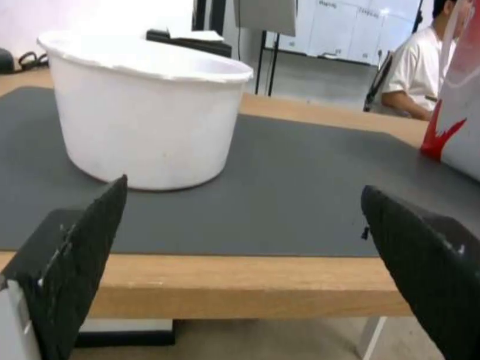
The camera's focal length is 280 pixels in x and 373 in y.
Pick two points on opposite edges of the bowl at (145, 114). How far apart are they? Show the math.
Actual size ≈ 18.4 cm
Edges: (55, 95), (232, 134)
Size in the image = √((232 − 55)² + (134 − 95)²) = 181 px
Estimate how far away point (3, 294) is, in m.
0.068
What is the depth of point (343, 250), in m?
0.284
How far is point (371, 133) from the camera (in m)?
0.664
